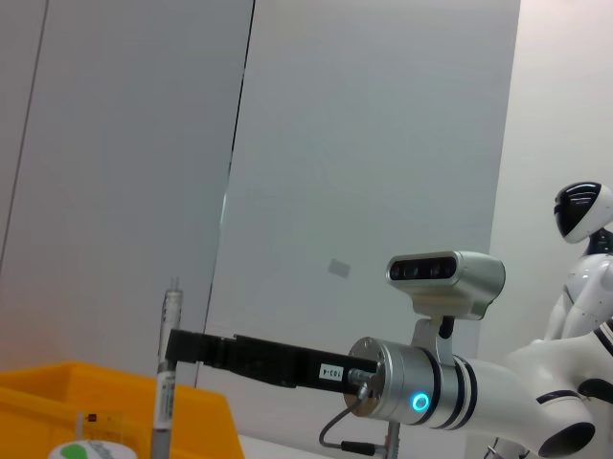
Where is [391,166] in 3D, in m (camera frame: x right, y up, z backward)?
(0.132, 0.095, -0.844)

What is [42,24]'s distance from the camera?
1.774 feet

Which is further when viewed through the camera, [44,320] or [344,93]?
[344,93]

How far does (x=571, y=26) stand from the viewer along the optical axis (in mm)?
2508

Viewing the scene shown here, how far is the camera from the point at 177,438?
573mm

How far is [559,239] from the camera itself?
2.446 m

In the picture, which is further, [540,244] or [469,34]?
[540,244]

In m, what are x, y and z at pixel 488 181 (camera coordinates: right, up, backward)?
(0.257, 0.070, -0.805)

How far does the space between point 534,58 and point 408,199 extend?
203.3 cm

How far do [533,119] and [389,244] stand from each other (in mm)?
1966

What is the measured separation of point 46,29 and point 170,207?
288 mm

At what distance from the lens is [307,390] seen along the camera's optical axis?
85.2 centimetres

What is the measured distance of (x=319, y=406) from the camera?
33.26 inches

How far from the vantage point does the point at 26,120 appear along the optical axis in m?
0.537

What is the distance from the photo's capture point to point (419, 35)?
0.848 meters

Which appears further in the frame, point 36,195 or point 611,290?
point 611,290

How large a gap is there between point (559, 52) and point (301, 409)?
7.361ft
